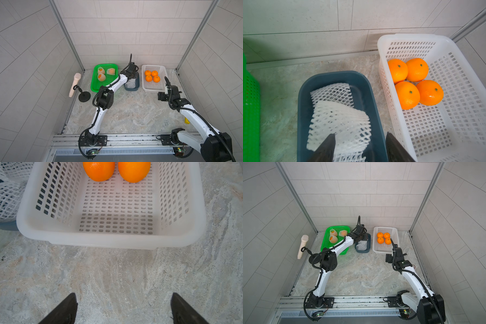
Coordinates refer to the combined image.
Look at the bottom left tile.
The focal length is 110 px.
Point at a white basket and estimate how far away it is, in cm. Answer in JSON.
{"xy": [110, 239], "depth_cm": 14.8}
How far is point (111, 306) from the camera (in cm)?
21.7
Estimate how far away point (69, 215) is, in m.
0.249
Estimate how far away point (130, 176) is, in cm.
25.6
